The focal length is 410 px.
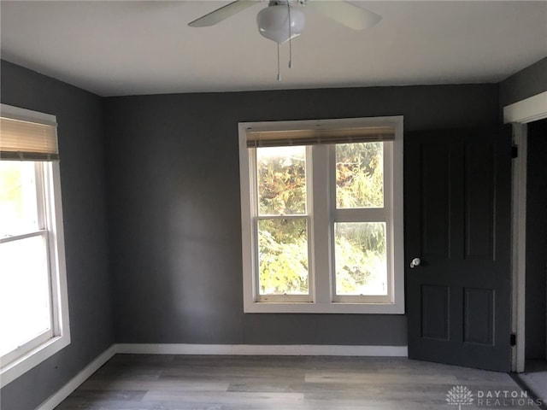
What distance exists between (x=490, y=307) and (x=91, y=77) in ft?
11.4

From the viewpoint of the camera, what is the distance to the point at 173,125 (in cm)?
354

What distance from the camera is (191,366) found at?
11.3 ft

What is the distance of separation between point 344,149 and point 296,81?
711 millimetres

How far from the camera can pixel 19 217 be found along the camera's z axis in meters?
2.63

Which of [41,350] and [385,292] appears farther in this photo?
[385,292]

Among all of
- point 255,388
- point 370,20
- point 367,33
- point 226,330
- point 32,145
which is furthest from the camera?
point 226,330

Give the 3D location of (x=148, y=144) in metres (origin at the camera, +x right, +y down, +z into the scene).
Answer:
(-1.10, -0.53, 3.58)

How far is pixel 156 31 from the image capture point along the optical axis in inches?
81.5

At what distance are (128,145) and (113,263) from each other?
1077 mm

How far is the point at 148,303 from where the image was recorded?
3689mm

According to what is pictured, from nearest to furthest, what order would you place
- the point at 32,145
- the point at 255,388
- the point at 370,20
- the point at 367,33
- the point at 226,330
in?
the point at 370,20 < the point at 367,33 < the point at 32,145 < the point at 255,388 < the point at 226,330

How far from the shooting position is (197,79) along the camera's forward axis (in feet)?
10.1

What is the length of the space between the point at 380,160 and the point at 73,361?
2931mm

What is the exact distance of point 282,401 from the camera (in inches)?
113

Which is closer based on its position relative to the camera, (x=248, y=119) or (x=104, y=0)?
(x=104, y=0)

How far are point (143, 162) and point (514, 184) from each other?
10.0 feet

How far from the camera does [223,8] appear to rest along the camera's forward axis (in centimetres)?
148

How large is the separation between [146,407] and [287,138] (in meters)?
2.29

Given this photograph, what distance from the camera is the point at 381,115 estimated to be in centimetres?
340

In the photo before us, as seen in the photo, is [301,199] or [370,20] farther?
[301,199]

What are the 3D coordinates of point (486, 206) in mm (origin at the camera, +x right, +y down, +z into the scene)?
(1654, 10, 3148)

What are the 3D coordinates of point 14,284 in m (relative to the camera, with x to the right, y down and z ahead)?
(-1.65, 0.51, 2.59)
